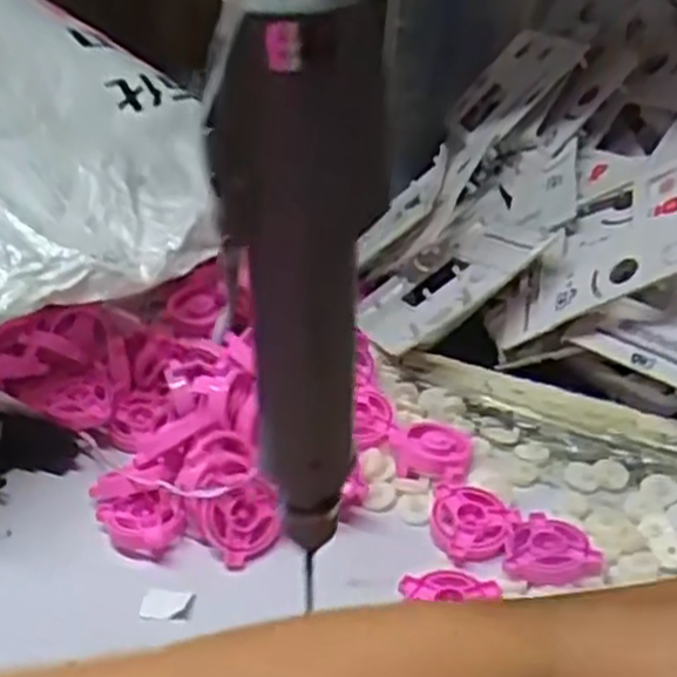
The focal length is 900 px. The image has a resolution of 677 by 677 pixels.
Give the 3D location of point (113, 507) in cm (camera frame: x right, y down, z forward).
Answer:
(-14.3, 10.7, 55.8)

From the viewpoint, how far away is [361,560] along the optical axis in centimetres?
54.2

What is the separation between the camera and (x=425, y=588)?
506 millimetres

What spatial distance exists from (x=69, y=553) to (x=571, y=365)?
14.76 inches

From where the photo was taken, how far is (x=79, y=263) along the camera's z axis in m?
0.579

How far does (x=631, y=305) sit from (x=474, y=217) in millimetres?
182

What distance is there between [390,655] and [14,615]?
31.9 centimetres

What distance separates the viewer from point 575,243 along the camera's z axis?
0.682 metres

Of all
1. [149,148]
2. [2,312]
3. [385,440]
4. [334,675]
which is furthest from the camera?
[149,148]

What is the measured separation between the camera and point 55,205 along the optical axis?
0.632m

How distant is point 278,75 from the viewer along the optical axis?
0.751ft

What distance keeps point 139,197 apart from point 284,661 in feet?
1.552

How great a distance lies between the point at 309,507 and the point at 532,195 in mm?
487

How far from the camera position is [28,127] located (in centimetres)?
67.1

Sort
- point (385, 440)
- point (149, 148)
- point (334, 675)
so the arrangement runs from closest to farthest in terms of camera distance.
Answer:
point (334, 675), point (385, 440), point (149, 148)

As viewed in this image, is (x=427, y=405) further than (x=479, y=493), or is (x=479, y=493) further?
(x=427, y=405)

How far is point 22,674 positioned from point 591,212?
554 mm

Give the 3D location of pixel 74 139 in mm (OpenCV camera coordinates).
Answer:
(-202, -152, 693)

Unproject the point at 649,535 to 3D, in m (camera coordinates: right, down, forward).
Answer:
(0.188, 0.120, 0.550)

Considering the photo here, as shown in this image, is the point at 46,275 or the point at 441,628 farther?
the point at 46,275

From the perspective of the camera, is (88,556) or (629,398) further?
(629,398)

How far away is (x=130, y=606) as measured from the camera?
51.4 cm

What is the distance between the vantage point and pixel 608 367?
0.659 m
